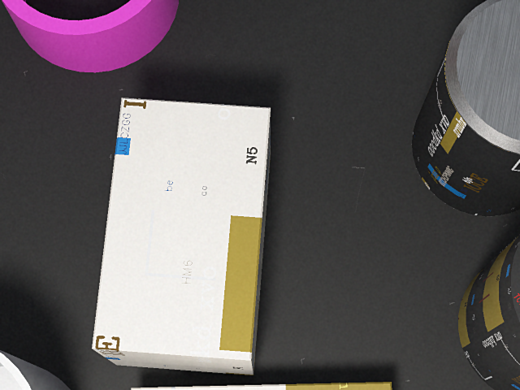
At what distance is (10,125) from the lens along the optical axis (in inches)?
20.71

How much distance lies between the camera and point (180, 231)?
43.6 cm

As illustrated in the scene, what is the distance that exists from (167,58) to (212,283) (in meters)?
0.156

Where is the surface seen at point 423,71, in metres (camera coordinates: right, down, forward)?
(0.087, -0.065, 0.532)

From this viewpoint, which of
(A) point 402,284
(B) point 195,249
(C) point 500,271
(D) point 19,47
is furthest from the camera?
(D) point 19,47

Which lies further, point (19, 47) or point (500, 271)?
point (19, 47)

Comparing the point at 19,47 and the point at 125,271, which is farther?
the point at 19,47

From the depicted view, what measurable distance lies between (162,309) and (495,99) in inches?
6.47

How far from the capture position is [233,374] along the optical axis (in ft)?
1.611

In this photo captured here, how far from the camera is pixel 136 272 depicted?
43.2cm

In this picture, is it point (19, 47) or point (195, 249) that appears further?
point (19, 47)

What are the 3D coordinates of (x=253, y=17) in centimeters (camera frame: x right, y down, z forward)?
(-0.3, -9.6, 54.1)

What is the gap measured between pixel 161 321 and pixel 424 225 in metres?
0.156

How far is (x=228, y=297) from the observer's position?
16.86 inches

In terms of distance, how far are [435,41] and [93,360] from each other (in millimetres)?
244

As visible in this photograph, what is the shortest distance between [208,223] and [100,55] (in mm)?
128

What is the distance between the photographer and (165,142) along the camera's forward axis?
1.466 ft

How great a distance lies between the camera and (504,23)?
41.9 cm

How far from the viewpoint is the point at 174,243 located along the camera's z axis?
0.435 metres

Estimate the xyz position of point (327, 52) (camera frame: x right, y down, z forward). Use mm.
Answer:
(36, -76, 535)

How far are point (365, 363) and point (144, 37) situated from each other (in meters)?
0.199

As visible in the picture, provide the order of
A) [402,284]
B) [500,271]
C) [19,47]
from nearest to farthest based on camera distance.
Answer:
1. [500,271]
2. [402,284]
3. [19,47]

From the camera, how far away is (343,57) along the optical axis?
53.4 cm
